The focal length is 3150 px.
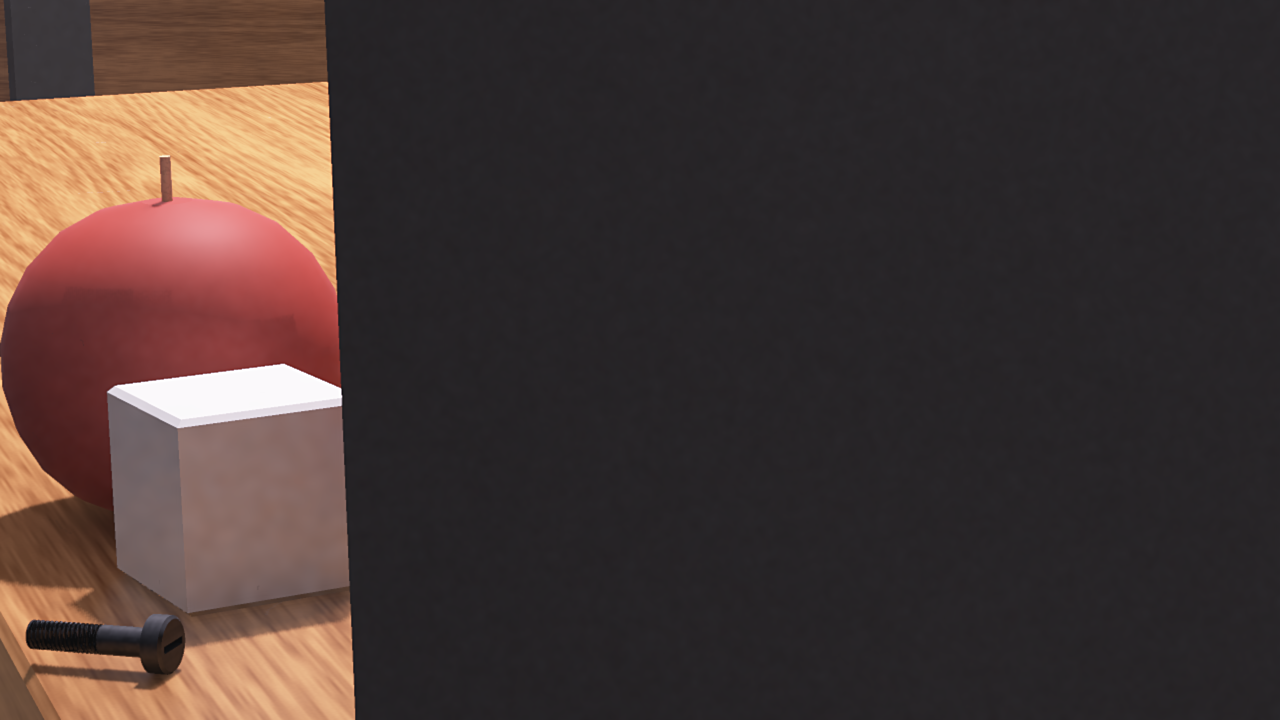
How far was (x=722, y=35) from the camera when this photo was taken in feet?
1.053

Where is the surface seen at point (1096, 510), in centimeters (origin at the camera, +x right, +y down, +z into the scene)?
(4.5, 1.5, 30.8)

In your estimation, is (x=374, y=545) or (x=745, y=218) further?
(x=374, y=545)

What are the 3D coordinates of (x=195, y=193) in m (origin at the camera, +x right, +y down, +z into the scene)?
(-0.171, -0.064, 1.209)

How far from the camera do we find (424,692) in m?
0.358

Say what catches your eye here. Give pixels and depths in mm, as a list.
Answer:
- cube (230, 488): 638 mm

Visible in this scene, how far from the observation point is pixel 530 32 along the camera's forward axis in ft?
1.095

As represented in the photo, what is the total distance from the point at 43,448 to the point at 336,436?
85 millimetres

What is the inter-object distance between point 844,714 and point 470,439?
0.053 meters

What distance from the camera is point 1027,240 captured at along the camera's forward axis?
306 millimetres

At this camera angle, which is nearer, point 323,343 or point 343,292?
point 343,292

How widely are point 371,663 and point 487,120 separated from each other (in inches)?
2.62

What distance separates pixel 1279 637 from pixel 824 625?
5.0cm

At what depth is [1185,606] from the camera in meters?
0.304

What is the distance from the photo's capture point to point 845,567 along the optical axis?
1.065 feet

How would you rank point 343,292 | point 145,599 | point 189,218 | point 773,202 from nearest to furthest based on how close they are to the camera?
point 773,202
point 343,292
point 145,599
point 189,218

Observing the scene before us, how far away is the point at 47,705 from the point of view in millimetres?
587

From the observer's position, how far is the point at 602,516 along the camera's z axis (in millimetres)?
340
